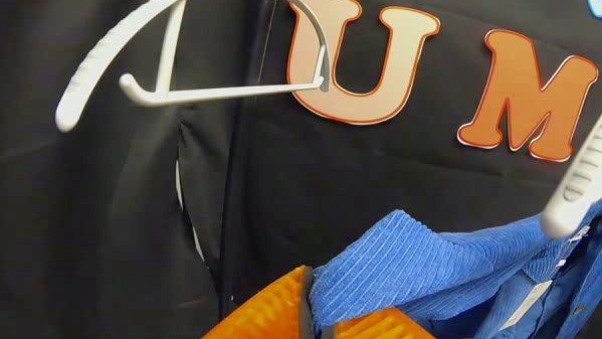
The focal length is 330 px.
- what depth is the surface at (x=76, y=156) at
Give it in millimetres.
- 531 millimetres.
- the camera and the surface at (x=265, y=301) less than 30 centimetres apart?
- Yes.
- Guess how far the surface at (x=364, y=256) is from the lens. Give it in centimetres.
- 13.0 centimetres.
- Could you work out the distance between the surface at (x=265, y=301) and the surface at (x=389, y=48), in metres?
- 0.682 metres.
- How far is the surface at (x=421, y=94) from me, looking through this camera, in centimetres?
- 67.8 centimetres.
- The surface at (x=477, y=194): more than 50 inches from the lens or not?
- No.
